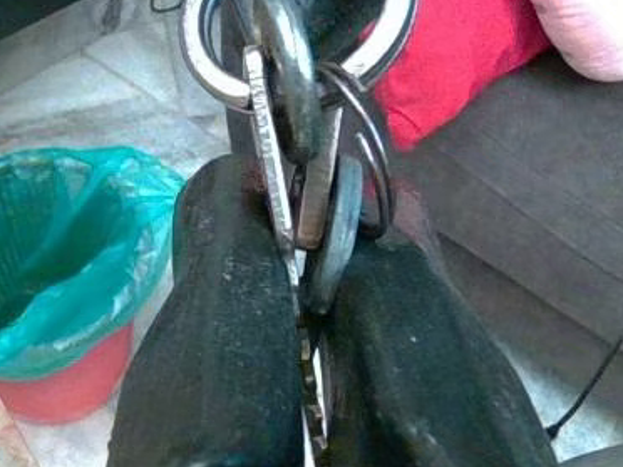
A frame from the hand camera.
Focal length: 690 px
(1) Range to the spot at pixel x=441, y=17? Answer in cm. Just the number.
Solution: 61.6
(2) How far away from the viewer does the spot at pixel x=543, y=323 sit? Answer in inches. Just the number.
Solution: 32.6
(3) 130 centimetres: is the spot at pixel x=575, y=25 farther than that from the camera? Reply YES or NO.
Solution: NO.
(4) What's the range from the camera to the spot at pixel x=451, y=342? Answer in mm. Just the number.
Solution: 65
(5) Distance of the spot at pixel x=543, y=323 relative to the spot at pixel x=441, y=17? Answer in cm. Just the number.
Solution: 40.0
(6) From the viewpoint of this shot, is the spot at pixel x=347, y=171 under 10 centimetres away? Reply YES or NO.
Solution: YES.
